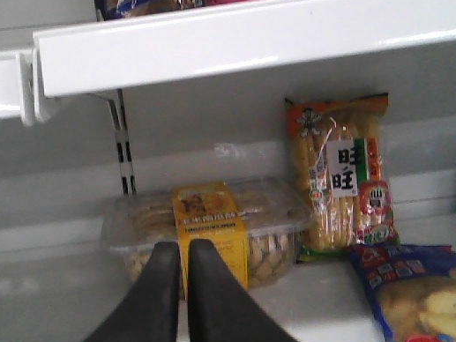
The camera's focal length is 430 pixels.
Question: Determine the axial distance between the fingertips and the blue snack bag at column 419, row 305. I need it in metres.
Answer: 0.228 m

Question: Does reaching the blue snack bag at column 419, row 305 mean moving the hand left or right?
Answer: Right

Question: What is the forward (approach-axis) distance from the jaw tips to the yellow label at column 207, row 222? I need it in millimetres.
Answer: 327 mm

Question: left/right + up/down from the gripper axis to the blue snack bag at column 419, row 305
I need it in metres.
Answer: Right by 0.223 m, down by 0.196 m

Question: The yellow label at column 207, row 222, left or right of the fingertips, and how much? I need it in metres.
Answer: Right by 0.033 m

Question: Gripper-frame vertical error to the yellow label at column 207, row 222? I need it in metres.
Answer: Down by 0.163 m

